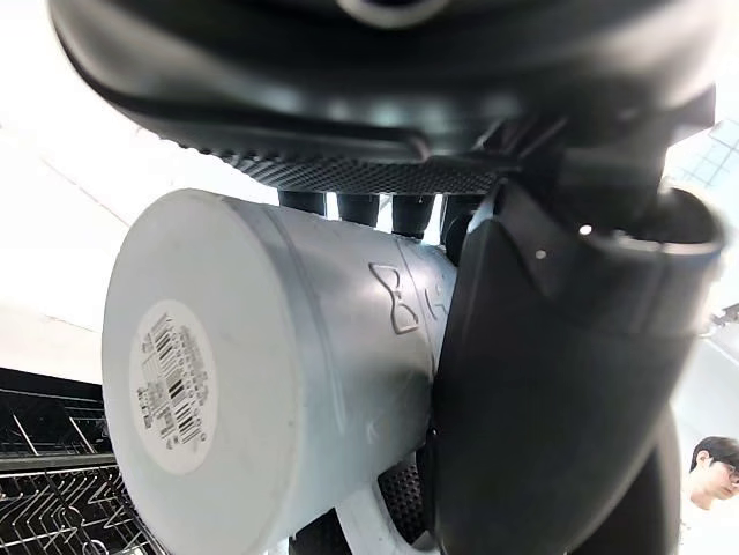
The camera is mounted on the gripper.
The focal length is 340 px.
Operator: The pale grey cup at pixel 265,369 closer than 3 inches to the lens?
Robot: Yes
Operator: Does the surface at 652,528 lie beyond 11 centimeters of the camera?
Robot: No
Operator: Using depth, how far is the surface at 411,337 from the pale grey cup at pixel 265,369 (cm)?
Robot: 3.0
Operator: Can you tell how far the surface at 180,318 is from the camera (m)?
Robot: 0.066
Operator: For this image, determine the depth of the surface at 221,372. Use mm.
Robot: 60
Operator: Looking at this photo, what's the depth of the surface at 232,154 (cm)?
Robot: 6.2
